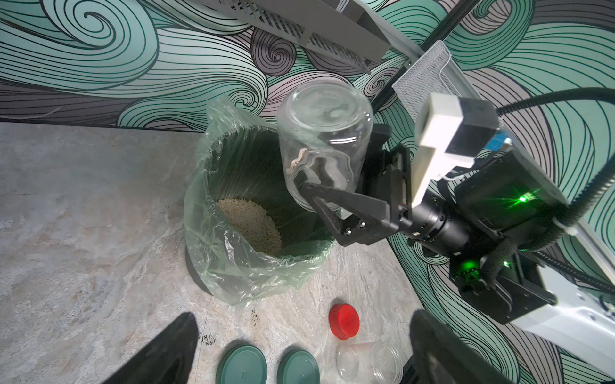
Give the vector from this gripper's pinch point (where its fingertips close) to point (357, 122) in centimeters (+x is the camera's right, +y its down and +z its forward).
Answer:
(4.3, -10.6, 7.9)

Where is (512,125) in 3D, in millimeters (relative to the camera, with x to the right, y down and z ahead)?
(537, -169, 552)

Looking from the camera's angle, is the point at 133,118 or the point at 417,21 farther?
the point at 417,21

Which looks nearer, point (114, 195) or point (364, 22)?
point (114, 195)

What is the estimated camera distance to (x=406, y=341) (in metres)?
0.589

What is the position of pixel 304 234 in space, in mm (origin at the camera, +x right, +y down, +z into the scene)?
(1, 64, 385)

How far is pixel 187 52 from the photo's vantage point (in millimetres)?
435

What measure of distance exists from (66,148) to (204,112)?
27.0cm

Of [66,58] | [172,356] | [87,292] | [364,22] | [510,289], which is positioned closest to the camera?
[172,356]

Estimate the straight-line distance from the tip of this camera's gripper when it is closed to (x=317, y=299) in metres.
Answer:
0.454

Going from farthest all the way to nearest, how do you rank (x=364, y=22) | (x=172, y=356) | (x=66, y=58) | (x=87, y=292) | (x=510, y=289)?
1. (x=364, y=22)
2. (x=66, y=58)
3. (x=87, y=292)
4. (x=510, y=289)
5. (x=172, y=356)

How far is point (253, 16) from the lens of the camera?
283 millimetres

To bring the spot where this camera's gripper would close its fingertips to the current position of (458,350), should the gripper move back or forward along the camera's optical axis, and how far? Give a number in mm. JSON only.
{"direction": "back", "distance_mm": 27}

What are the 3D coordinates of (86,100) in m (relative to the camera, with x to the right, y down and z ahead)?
(-0.425, -0.176, 0.422)

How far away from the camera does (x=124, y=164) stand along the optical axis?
17.19 inches

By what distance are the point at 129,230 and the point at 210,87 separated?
1.111 ft

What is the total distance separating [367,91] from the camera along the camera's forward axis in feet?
2.467

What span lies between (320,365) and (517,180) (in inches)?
17.83

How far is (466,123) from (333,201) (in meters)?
0.112

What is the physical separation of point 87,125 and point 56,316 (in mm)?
353

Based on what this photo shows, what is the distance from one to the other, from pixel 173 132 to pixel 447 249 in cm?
59.4

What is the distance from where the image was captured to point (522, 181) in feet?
0.612

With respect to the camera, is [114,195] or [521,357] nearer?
[114,195]

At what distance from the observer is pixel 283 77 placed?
0.576 metres

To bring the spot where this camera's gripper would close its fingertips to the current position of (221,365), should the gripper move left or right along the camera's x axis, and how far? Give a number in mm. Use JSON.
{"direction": "left", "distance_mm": 137}

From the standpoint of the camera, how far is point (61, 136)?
404 millimetres

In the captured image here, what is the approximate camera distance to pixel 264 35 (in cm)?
46.6
